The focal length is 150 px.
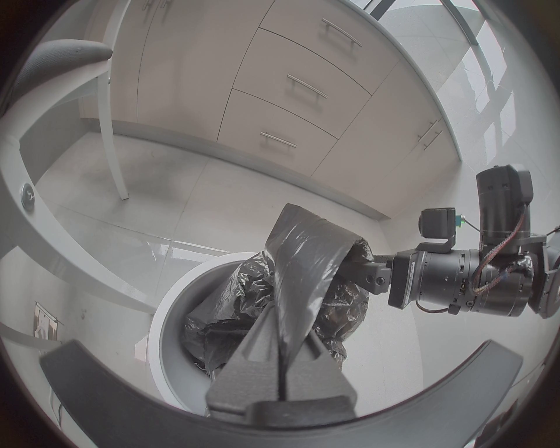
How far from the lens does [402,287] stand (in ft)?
0.325

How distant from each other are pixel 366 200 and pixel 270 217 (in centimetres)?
63.3

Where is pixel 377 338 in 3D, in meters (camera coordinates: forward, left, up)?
(0.482, -0.422, -0.499)

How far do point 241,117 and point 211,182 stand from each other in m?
0.279

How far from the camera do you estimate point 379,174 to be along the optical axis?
68.4cm

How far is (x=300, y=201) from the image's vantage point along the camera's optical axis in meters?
0.761

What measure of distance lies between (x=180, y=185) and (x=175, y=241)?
0.236 meters

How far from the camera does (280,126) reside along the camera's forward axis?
0.515 metres

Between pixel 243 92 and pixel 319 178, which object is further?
pixel 319 178

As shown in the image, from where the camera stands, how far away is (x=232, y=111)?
1.492 ft

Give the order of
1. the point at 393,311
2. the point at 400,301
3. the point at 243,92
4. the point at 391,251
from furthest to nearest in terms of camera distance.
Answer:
the point at 391,251, the point at 393,311, the point at 243,92, the point at 400,301

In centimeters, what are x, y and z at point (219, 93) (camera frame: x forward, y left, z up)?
(39.4, 21.2, 45.4)

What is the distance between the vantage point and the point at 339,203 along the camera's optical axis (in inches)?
37.30

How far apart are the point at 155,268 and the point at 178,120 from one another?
1.798 ft

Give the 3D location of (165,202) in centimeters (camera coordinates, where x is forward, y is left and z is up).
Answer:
(42.8, 39.0, 7.3)

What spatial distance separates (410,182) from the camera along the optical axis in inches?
27.93

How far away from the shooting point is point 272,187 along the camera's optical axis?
2.373ft

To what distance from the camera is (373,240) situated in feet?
2.981

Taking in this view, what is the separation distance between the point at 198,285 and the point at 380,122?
772 mm

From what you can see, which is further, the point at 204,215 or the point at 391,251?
the point at 391,251

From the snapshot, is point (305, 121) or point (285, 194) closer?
point (305, 121)

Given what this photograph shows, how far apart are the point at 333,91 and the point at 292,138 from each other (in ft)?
0.771

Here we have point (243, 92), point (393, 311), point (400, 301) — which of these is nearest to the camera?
point (400, 301)
